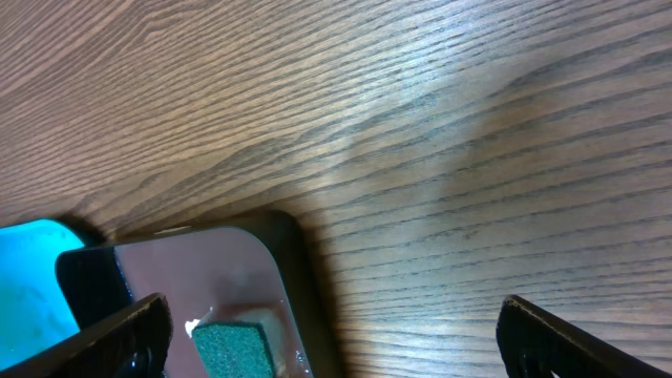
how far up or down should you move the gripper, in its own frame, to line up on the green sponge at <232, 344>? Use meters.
Down 0.10 m
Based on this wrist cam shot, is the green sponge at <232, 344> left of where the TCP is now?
Yes
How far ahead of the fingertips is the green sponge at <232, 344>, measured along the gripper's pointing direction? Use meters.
0.08 m
